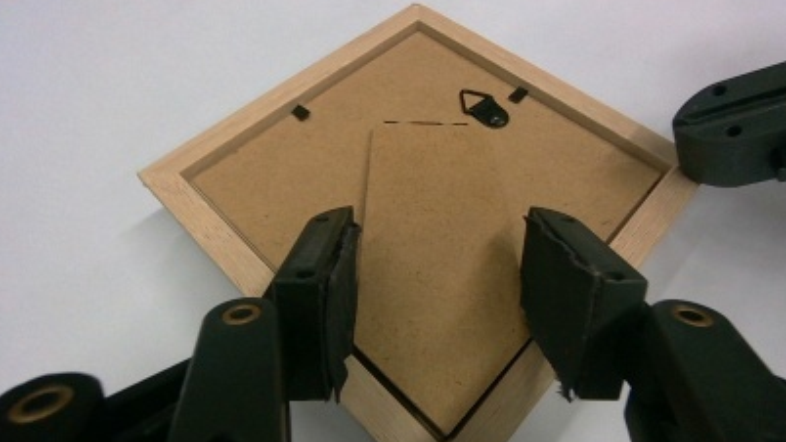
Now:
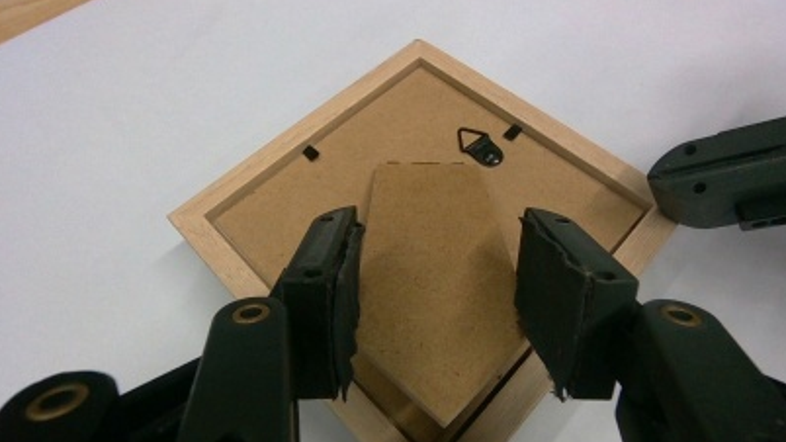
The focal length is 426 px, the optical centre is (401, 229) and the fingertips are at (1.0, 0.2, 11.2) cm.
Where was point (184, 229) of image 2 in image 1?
[156, 187]
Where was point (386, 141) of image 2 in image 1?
[383, 102]
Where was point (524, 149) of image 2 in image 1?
[531, 112]
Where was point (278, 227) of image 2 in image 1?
[263, 188]
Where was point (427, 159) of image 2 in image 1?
[427, 119]
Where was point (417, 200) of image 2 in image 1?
[418, 174]
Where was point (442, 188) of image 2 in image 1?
[444, 159]
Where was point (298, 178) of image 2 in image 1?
[286, 138]
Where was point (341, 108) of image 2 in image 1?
[334, 67]
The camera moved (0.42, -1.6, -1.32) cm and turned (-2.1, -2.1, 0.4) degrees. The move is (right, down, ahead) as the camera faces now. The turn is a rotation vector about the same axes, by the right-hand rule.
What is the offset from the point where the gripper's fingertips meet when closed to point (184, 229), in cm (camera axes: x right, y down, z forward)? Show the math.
In image 1: (156, 187)
Lens distortion: small
Without the rotation = (156, 187) rotated by (2.1, 2.1, -0.4) degrees = (175, 174)
Shift in y = 174 - 229 = -55 px
Pixels from centre = 174 - 229 = -55 px
Depth = (focal length * move down - pixels from centre * move ahead) / shift = (426 * (-1.6) - (-55) * (-1.32)) / (-55) = (-681.6 - 72.6) / (-55) = -754.2 / (-55) = 13.7 cm
Right of the camera = (x - centre x) * depth / focal length = (184 - 401) * 13.7 / 426 = -7.0 cm
Down from the camera = (y - centre y) * depth / focal length = (229 - 229) * 13.7 / 426 = 0.0 cm
Offset = (right, down, depth) - fingertips = (-7.0, 0.0, 13.7) - (1.0, 0.2, 11.2) = (-8.0, -0.2, 2.5) cm
Would closing now pinch that exact spot? no
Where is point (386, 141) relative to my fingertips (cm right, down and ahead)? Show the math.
In image 1: (383, 102)
Lens distortion: small
Without the rotation = (383, 102) rotated by (2.1, 2.1, -0.4) degrees = (398, 85)
Shift in y = 85 - 141 = -56 px
Pixels from centre = 85 - 229 = -144 px
Depth = (focal length * move down - pixels from centre * move ahead) / shift = (426 * (-1.6) - (-144) * (-1.32)) / (-56) = (-681.6 - 190.08) / (-56) = -871.68 / (-56) = 15.6 cm
Right of the camera = (x - centre x) * depth / focal length = (386 - 401) * 15.6 / 426 = -0.5 cm
Down from the camera = (y - centre y) * depth / focal length = (141 - 229) * 15.6 / 426 = -3.2 cm
Offset = (right, down, depth) - fingertips = (-0.5, -3.2, 15.6) - (1.0, 0.2, 11.2) = (-1.5, -3.4, 4.4) cm
Would closing now pinch that exact spot? no
